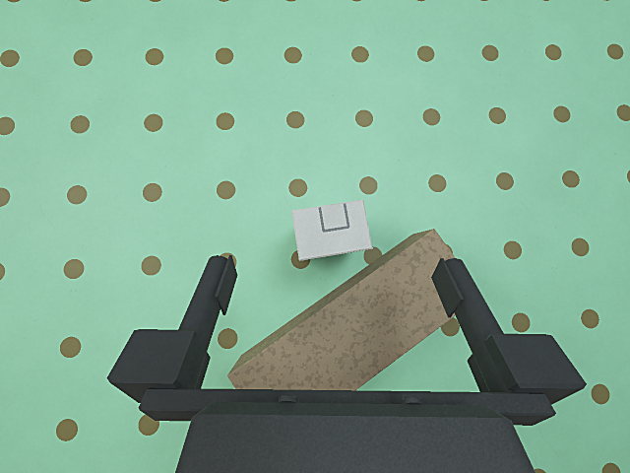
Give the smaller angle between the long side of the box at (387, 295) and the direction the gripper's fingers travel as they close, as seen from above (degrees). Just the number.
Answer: 35
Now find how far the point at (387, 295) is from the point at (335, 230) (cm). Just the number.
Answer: 6.3
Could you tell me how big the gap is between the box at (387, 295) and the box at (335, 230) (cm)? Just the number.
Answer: 1.6
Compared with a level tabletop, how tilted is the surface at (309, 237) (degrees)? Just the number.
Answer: 0
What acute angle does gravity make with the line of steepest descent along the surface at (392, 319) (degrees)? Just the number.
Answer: 90
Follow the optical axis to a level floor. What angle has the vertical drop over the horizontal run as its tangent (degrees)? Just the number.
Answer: 84
